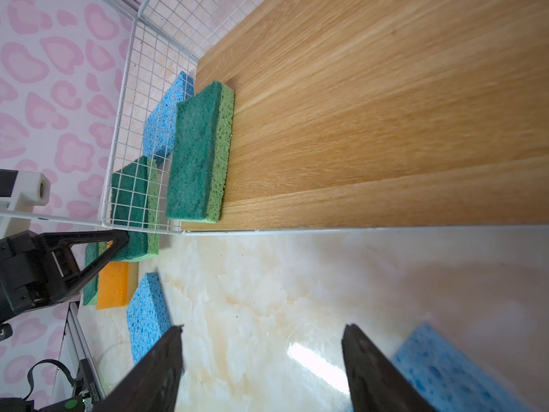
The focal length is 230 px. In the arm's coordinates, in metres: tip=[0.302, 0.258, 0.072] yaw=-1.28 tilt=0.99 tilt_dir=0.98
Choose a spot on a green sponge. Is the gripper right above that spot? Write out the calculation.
Green sponge: pixel (204, 121)
Spot straight below the gripper: (330, 315)
Gap right in the picture ≈ -0.090 m
Gap up in the picture ≈ 0.145 m
Picture right, in the arm's axes = (cos(yaw), sin(yaw)) = (cos(-1.28), sin(-1.28)) = (0.287, -0.958)
Picture up, in the arm's axes = (-sin(yaw), cos(yaw)) = (0.958, 0.287)
Move = gap right · picture right + gap up · picture up = -0.090 · (0.287, -0.958) + 0.145 · (0.958, 0.287) = (0.113, 0.128) m
Target = tip + move = (0.302, 0.258) + (0.113, 0.128) = (0.415, 0.386) m
Length of the move = √(0.113² + 0.128²) = 0.171 m
Lined up (within 0.02 m)? 0.171 ≥ 0.02, so no
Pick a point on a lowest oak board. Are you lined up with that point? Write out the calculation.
Lowest oak board: pixel (415, 112)
Spot straight below the gripper: (330, 315)
Gap right in the picture ≈ 0.059 m
Gap up in the picture ≈ 0.095 m
Picture right, in the arm's axes = (cos(yaw), sin(yaw)) = (cos(-1.28), sin(-1.28)) = (0.287, -0.958)
Picture up, in the arm's axes = (-sin(yaw), cos(yaw)) = (0.958, 0.287)
Move = gap right · picture right + gap up · picture up = 0.059 · (0.287, -0.958) + 0.095 · (0.958, 0.287) = (0.108, -0.029) m
Target = tip + move = (0.302, 0.258) + (0.108, -0.029) = (0.410, 0.229) m
Length of the move = √(0.108² + (-0.029)²) = 0.112 m
Lined up (within 0.02 m)? 0.112 ≥ 0.02, so no
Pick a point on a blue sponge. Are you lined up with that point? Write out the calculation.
Blue sponge: pixel (149, 322)
Spot straight below the gripper: (330, 315)
Gap right in the picture ≈ -0.215 m
Gap up in the picture ≈ -0.032 m
Picture right, in the arm's axes = (cos(yaw), sin(yaw)) = (cos(-1.28), sin(-1.28)) = (0.287, -0.958)
Picture up, in the arm's axes = (-sin(yaw), cos(yaw)) = (0.958, 0.287)
Move = gap right · picture right + gap up · picture up = -0.215 · (0.287, -0.958) + (-0.032) · (0.958, 0.287) = (-0.092, 0.197) m
Target = tip + move = (0.302, 0.258) + (-0.092, 0.197) = (0.210, 0.455) m
Length of the move = √((-0.092)² + 0.197²) = 0.217 m
Lined up (within 0.02 m)? 0.217 ≥ 0.02, so no
